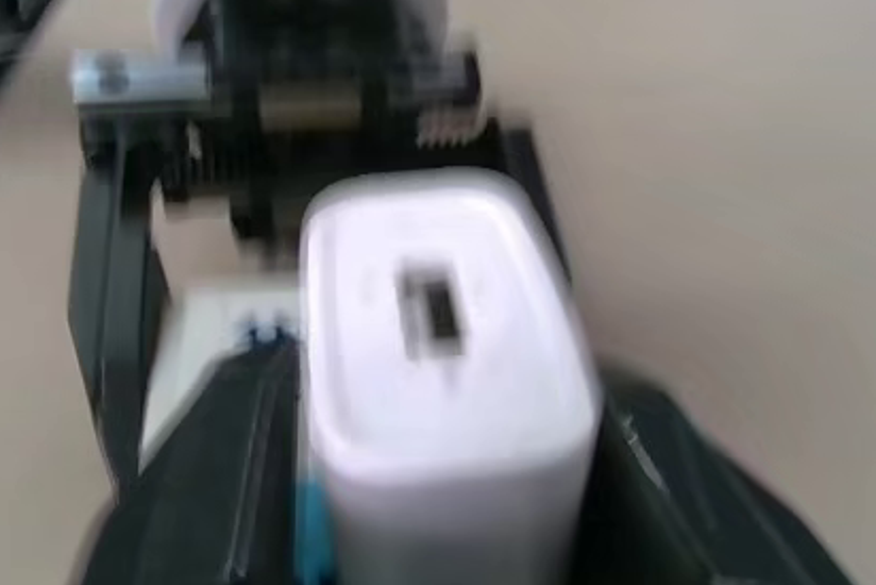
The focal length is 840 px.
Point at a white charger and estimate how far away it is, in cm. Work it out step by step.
Position in the image: (451, 392)
Edges: (314, 462), (590, 455)
Size in pixels = √((590 - 314)² + (462 - 455)²) = 276 px
Physical size ≈ 2.2 cm
Distance from the camera = focal length · physical size / size in pixels = 840 · 2.2 / 276 = 6.7 cm
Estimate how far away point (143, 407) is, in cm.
13.3
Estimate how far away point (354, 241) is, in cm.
8.2
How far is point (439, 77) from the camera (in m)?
0.154
